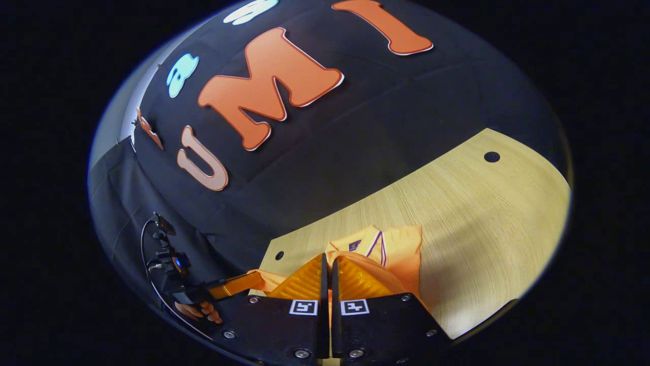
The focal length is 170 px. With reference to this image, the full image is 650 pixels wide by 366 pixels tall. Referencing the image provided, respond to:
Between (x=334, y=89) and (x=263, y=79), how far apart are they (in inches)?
7.03

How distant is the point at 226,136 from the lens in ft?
1.338

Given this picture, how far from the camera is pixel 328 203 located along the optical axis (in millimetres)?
575

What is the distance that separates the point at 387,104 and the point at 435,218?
0.331 metres

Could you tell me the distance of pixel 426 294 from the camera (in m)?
0.183

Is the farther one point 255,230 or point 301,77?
point 255,230

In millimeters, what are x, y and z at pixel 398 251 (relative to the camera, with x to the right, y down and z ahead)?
(154, 155, 300)

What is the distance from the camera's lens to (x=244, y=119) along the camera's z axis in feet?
1.221

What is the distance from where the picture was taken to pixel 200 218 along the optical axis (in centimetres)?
63.8

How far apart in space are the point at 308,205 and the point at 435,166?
46.3 centimetres

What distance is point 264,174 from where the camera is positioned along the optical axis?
499 millimetres

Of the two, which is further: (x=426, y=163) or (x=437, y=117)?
(x=426, y=163)

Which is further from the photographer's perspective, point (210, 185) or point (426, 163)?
point (210, 185)

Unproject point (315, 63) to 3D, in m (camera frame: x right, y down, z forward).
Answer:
(-0.025, -0.323, 0.272)

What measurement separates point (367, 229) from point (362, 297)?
14.28 inches

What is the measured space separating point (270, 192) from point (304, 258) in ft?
0.929

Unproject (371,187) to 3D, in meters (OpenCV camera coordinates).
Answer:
(0.151, 0.002, 0.526)

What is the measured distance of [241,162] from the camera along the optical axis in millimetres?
470

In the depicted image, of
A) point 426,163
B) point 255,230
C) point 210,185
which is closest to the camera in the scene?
point 426,163

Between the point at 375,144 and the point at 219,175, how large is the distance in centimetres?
53.6

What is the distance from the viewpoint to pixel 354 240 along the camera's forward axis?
0.421 metres

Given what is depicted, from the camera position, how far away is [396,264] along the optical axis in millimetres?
278

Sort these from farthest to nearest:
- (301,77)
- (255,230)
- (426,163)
(255,230)
(426,163)
(301,77)
